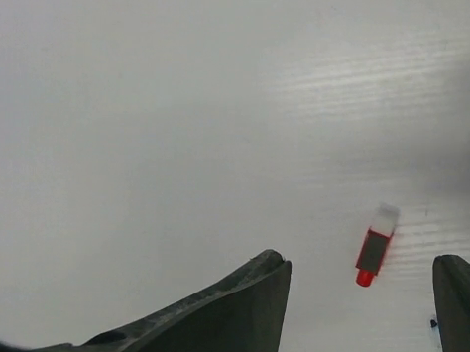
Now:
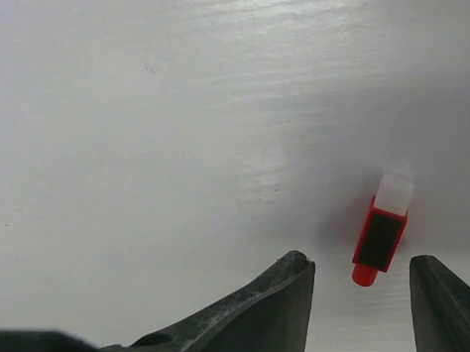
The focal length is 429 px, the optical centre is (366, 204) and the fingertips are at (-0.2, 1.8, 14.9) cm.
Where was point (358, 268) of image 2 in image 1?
[360, 271]
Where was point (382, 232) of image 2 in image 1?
[375, 246]
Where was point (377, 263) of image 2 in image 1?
[373, 269]
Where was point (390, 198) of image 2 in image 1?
[380, 222]
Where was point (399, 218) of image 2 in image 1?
[385, 238]
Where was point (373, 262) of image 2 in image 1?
[370, 268]
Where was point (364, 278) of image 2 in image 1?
[364, 280]
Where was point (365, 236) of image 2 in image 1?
[364, 248]
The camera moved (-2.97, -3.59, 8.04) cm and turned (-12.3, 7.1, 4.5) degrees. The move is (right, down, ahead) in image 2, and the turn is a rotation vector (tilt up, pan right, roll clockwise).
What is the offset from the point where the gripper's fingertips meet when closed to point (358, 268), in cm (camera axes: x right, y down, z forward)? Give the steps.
Same point in image 1: (360, 271)
Lens distortion: small
Corrected for the turn = (360, 271) rotated by (12.3, -7.1, -4.5) degrees = (308, 181)
Disparity in y = 181 − 268 = -87 px
Pixels from centre = 181 − 204 = -23 px
Depth = (focal length × move down − pixels from centre × move ahead) / disparity = (429 × (-3.59) − (-23) × 8.04) / (-87) = (-1540.11 − (-184.92)) / (-87) = -1355.19 / (-87) = 15.6 cm
Right of the camera = (x − centre x) × depth / focal length = (358 − 366) × 15.6 / 429 = -0.3 cm
Down from the camera = (y − centre y) × depth / focal length = (268 − 204) × 15.6 / 429 = 2.3 cm
From the fingertips = (right, down, depth) − fingertips = (-0.3, 2.3, 15.6) − (-0.2, 1.8, 14.9) = (-0.1, 0.5, 0.7) cm
Would the fingertips close on that exact spot? yes
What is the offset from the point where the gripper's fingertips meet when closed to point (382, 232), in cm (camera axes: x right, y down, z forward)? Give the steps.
Same point in image 1: (375, 246)
Lens distortion: small
Corrected for the turn = (375, 246) rotated by (12.3, -7.1, -4.5) degrees = (321, 155)
Disparity in y = 155 − 232 = -77 px
Pixels from centre = 155 − 204 = -49 px
Depth = (focal length × move down − pixels from centre × move ahead) / disparity = (429 × (-3.59) − (-49) × 8.04) / (-77) = (-1540.11 − (-393.96)) / (-77) = -1146.15 / (-77) = 14.9 cm
Right of the camera = (x − centre x) × depth / focal length = (382 − 366) × 14.9 / 429 = 0.6 cm
Down from the camera = (y − centre y) × depth / focal length = (232 − 204) × 14.9 / 429 = 1.0 cm
From the fingertips = (right, down, depth) − fingertips = (0.6, 1.0, 14.9) − (-0.2, 1.8, 14.9) = (0.8, -0.8, 0.0) cm
Would the fingertips close on that exact spot? maybe
